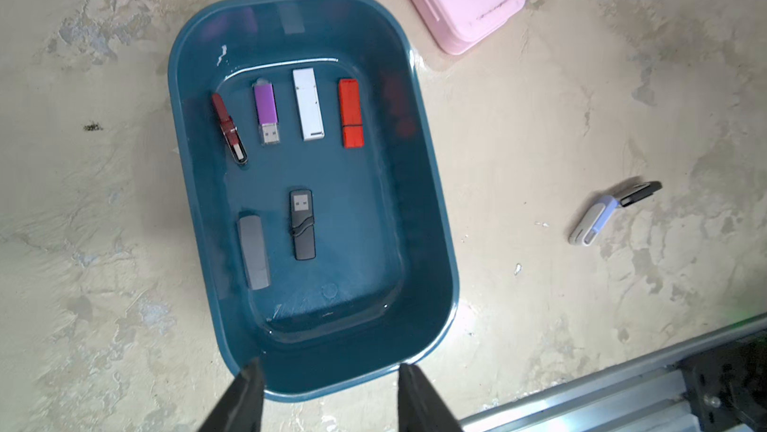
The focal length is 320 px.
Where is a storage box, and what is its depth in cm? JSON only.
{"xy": [424, 210], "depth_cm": 24.4}
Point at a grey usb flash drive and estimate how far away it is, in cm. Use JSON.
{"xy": [254, 252], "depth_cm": 25.0}
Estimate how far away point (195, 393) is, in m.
0.245
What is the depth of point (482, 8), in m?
0.281
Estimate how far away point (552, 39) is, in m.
0.330
